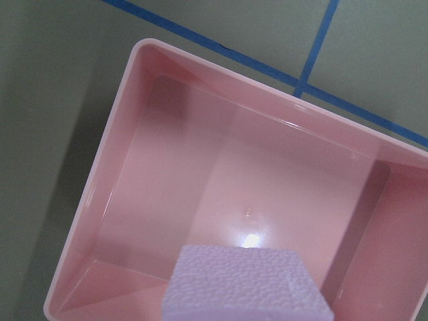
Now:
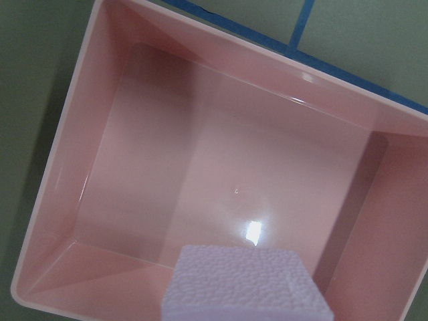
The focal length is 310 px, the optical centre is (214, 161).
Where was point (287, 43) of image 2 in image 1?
[298, 77]
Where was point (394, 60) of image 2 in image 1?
[396, 94]
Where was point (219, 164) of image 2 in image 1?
[233, 188]
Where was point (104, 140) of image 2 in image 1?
[126, 164]
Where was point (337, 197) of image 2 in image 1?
[342, 220]
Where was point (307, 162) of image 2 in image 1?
[315, 187]
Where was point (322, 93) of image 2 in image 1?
[331, 128]
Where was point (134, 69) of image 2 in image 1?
[156, 99]
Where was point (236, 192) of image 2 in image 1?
[248, 214]
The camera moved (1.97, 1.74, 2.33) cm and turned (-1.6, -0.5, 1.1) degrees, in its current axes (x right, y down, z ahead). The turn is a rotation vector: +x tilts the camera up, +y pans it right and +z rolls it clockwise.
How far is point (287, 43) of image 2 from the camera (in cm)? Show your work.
Same point in image 1: (298, 77)
Lens distortion: small
With the camera's turn undone = (298, 77) rotated by (1.6, 0.5, -1.1) degrees = (300, 66)
Disparity in y = 66 - 43 = 23 px
Pixels from centre = 66 - 161 = -95 px
Depth = (focal length * move down - pixels from centre * move ahead) / disparity = (310 * 1.74 - (-95) * 2.33) / 23 = (539.4 - (-221.35)) / 23 = 760.75 / 23 = 33.1 cm
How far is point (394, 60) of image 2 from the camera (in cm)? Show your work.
Same point in image 1: (396, 94)
Lens distortion: small
With the camera's turn undone = (396, 94) rotated by (1.6, 0.5, -1.1) degrees = (399, 81)
Disparity in y = 81 - 60 = 21 px
Pixels from centre = 81 - 161 = -80 px
Depth = (focal length * move down - pixels from centre * move ahead) / disparity = (310 * 1.74 - (-80) * 2.33) / 21 = (539.4 - (-186.4)) / 21 = 725.8 / 21 = 34.6 cm
